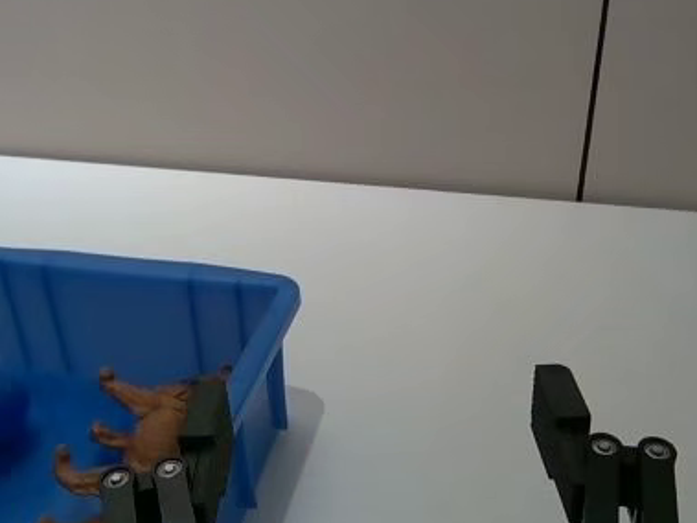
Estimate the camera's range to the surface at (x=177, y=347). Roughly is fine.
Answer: About 35 cm.
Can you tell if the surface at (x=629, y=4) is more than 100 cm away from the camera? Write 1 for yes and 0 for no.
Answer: 0
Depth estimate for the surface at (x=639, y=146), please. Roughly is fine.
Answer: About 52 cm.
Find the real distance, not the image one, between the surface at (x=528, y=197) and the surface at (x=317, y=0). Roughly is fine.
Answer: About 22 cm.
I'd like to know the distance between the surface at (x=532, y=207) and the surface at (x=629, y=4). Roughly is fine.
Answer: About 16 cm.
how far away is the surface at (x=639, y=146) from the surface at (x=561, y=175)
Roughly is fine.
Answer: About 6 cm.
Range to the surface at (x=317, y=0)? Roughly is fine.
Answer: About 52 cm.
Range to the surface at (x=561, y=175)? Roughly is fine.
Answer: About 54 cm.
